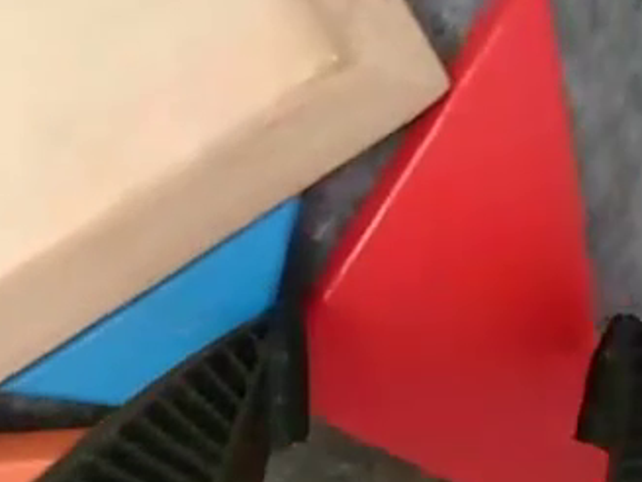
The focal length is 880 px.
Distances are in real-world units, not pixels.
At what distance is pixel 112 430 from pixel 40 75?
0.152 ft

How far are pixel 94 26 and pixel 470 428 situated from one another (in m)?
0.079

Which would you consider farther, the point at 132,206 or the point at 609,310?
the point at 609,310

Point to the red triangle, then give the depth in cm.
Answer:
(476, 236), 12.5 cm

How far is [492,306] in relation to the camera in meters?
0.129

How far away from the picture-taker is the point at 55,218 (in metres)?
0.118

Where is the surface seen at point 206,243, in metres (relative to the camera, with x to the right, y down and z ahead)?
(-0.015, 0.000, 0.118)

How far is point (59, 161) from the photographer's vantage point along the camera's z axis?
117 millimetres

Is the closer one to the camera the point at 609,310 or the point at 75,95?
the point at 75,95

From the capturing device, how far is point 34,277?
0.116 metres

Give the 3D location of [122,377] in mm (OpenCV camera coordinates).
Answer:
(-27, 18, 123)

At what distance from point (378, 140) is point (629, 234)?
44 millimetres

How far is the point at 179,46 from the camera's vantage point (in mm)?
115

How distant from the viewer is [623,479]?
0.094 meters

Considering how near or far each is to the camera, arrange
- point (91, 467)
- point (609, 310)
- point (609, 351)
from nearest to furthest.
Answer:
1. point (91, 467)
2. point (609, 351)
3. point (609, 310)

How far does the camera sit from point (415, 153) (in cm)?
12.1

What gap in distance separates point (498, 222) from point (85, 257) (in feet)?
0.186

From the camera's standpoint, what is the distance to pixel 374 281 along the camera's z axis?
0.125 meters
